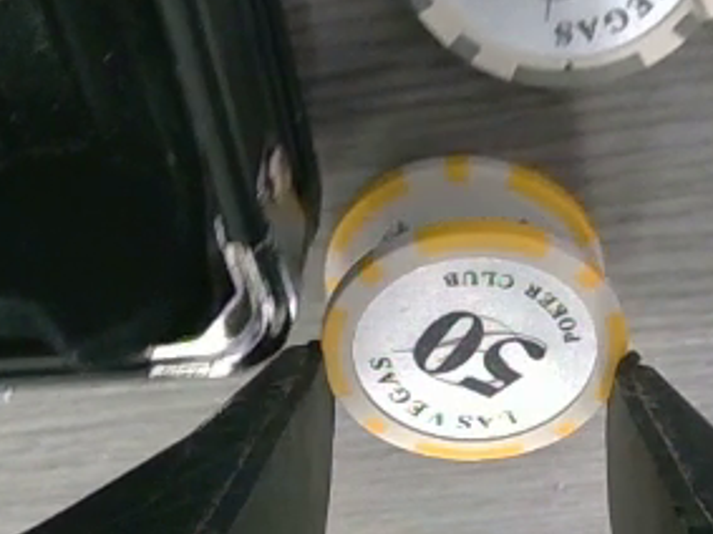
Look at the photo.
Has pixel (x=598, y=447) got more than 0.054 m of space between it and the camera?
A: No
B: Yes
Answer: B
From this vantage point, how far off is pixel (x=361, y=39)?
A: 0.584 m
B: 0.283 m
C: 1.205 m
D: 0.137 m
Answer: D
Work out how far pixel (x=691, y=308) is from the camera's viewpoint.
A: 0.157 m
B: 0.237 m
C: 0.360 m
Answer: A
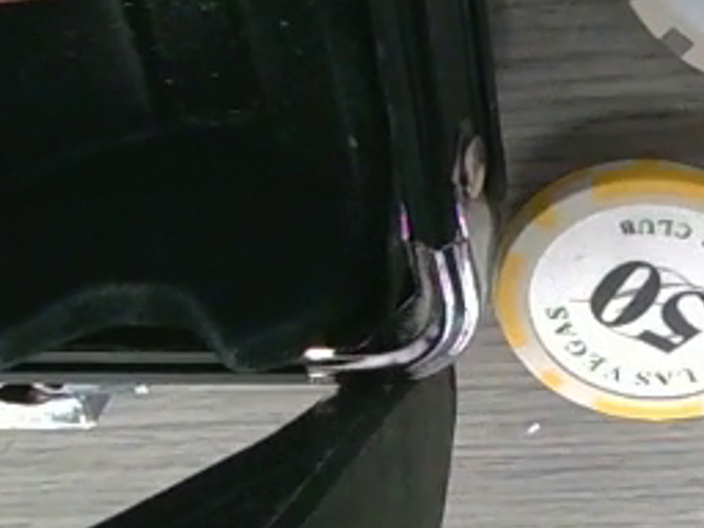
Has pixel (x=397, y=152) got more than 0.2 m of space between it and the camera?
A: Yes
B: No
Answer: B
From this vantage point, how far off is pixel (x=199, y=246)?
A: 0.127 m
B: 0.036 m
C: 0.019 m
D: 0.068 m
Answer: A
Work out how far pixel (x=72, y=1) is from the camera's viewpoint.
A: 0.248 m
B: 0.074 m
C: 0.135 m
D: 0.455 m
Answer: C
